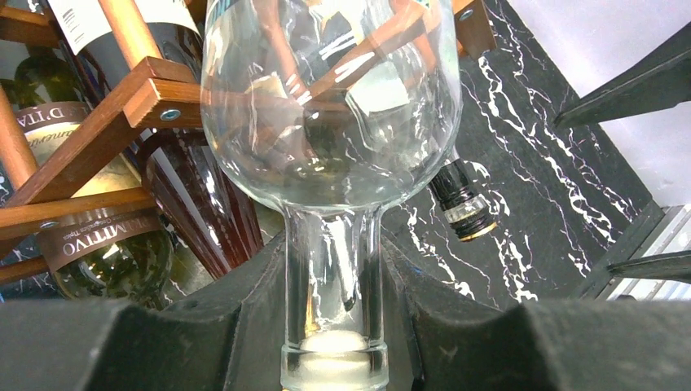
### Is it the case that the spot at (61, 24) is closer to the camera than the spot at (473, 162)?
yes

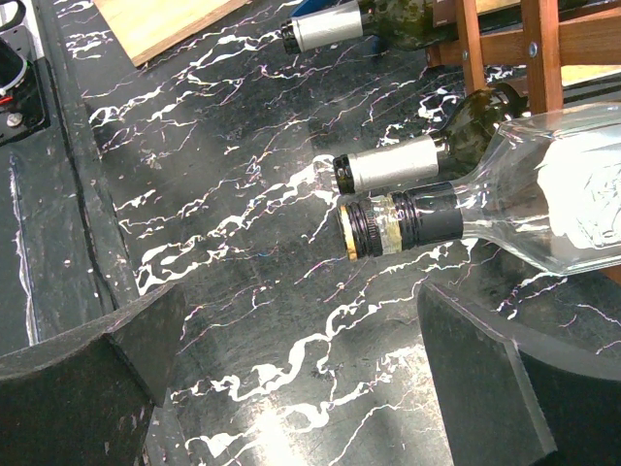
### Is it the case that the spot at (319, 220) is closer to the camera than the spot at (259, 419)?
no

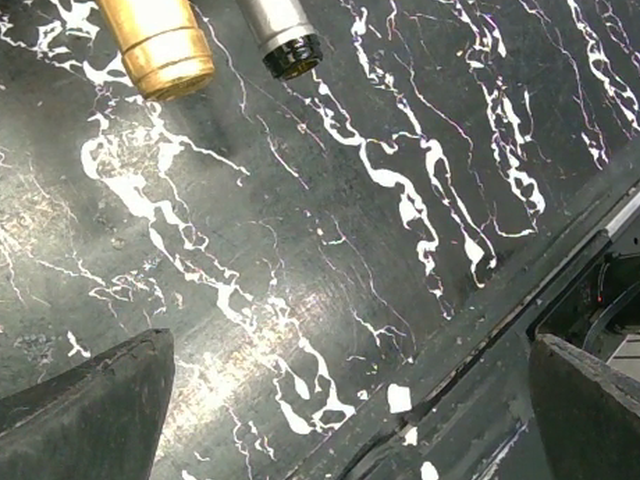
### Is it the case that the spot at (576, 330) is closer to the camera than the spot at (185, 437)?
no

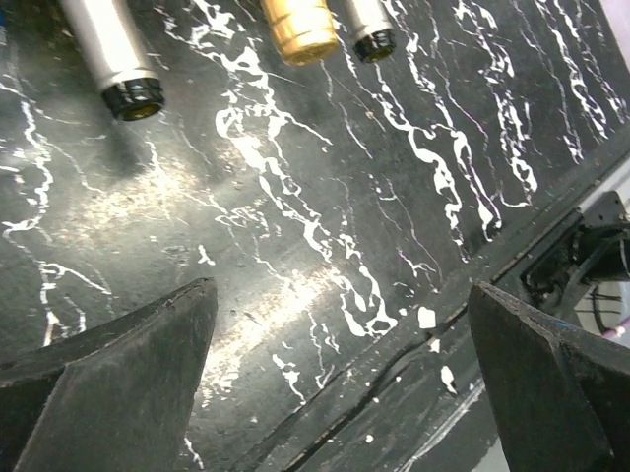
### Is it the case that the spot at (408, 56) is closer to the camera than the spot at (41, 258)?
no

